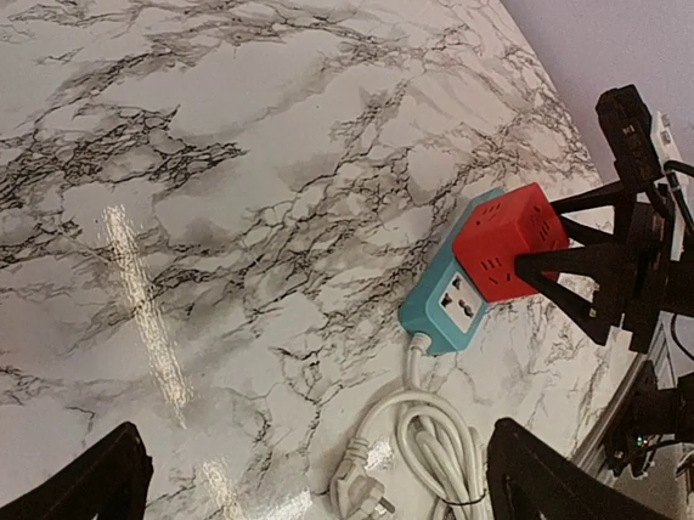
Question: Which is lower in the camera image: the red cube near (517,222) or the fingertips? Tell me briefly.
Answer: In the camera image, the fingertips appear lower than the red cube near (517,222).

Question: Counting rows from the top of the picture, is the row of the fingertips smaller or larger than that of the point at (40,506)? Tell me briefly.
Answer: The row number is smaller for the fingertips.

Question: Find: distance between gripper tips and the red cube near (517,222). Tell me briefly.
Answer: The red cube near (517,222) sits 0.206 m from the gripper's fingertips.

